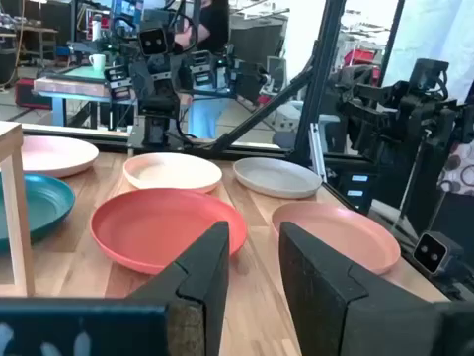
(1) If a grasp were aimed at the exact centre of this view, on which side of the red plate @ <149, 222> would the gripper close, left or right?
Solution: right
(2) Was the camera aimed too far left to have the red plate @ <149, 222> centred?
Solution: no
